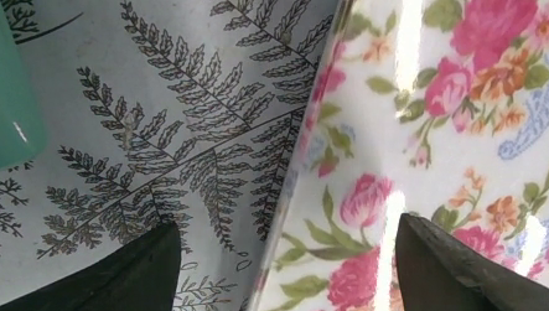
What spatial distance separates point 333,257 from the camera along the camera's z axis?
0.172 m

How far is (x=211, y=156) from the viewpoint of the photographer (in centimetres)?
14.4

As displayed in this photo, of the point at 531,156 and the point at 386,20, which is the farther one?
the point at 531,156

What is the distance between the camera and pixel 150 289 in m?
0.120

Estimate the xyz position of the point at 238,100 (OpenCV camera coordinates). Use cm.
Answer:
(-0.9, -1.4, 13.8)

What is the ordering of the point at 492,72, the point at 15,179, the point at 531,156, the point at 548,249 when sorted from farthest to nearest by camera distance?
1. the point at 548,249
2. the point at 531,156
3. the point at 492,72
4. the point at 15,179

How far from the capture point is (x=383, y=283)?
0.185m

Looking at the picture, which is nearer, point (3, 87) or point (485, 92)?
point (3, 87)

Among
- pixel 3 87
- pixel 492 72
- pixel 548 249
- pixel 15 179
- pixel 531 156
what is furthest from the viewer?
pixel 548 249

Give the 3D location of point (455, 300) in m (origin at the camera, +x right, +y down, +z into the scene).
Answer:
(0.033, 0.026, 0.094)

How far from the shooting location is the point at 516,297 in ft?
0.276

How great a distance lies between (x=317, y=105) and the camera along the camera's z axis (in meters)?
0.143

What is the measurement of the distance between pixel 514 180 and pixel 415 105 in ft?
0.179

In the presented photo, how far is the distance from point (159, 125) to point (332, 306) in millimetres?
91

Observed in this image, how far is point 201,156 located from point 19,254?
0.054 m

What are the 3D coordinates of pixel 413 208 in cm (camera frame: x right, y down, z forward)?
(4.5, 1.7, 17.2)

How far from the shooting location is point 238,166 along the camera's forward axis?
148 mm

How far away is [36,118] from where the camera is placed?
0.108 m

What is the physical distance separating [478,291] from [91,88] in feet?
0.308

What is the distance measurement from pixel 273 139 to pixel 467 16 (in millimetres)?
62

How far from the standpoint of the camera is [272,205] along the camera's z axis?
15.7cm

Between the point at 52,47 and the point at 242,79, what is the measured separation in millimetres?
44

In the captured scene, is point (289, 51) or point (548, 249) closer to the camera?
point (289, 51)
